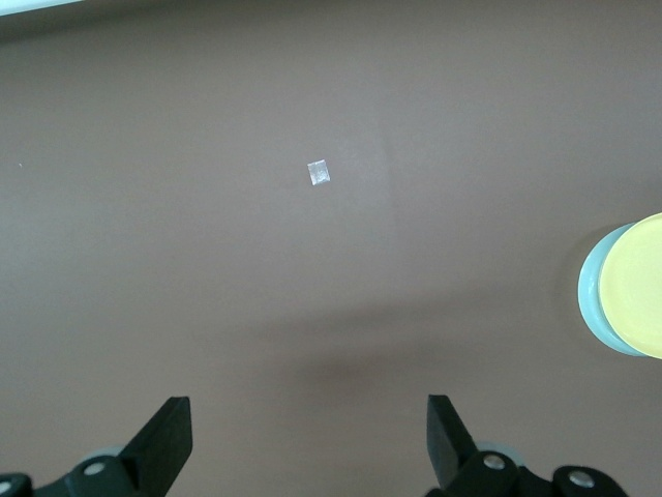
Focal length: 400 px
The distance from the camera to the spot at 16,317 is 0.58 meters.
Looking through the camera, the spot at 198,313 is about 0.56 meters away.
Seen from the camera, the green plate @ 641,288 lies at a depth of 0.50 meters.
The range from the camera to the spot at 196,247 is 0.56 meters.
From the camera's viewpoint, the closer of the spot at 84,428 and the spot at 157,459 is the spot at 157,459.
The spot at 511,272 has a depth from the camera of 0.53 meters.
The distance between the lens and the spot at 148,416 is 0.57 meters.
